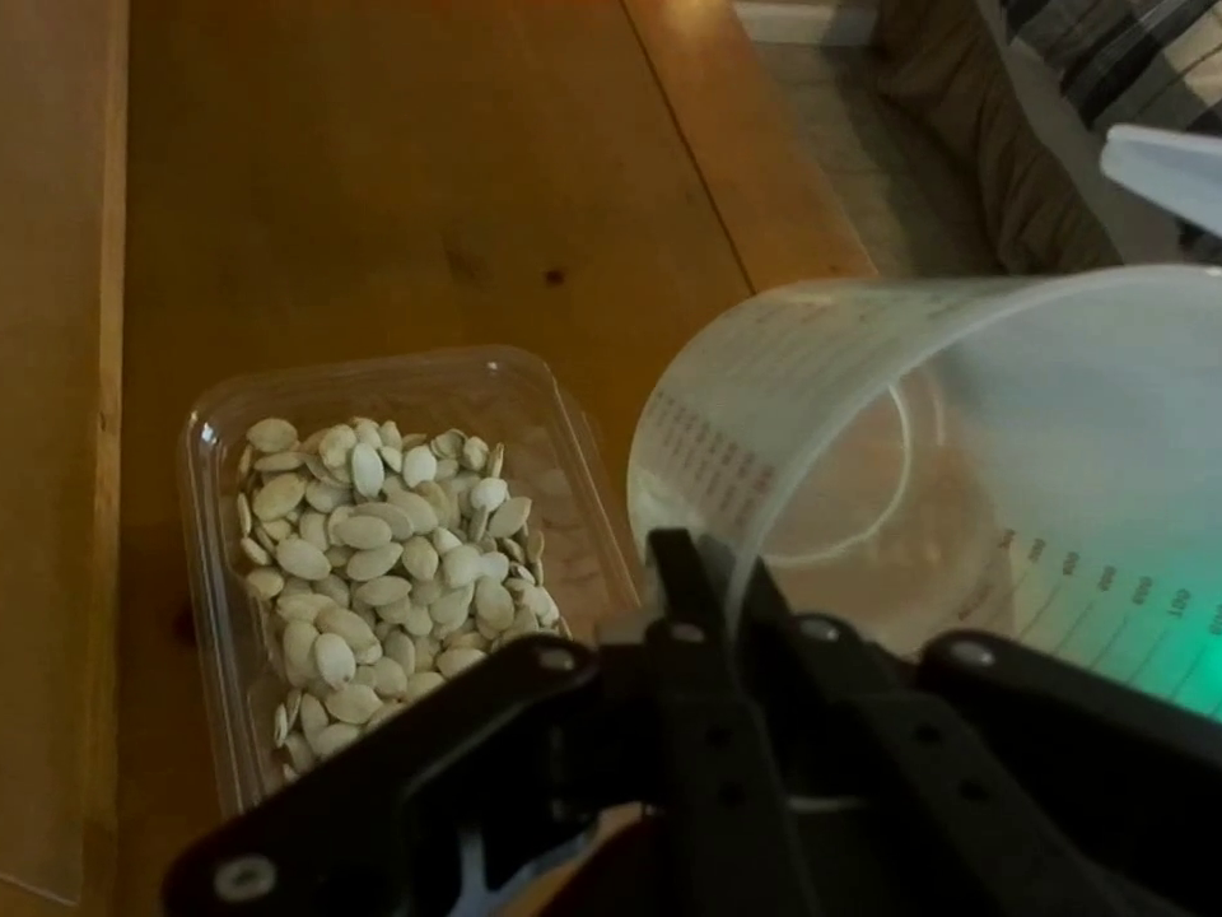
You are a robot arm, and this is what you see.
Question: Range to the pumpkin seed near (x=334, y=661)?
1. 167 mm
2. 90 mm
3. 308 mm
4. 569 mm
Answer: 3. 308 mm

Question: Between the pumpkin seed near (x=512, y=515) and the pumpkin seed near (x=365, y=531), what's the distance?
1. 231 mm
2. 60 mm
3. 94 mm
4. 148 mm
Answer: 2. 60 mm

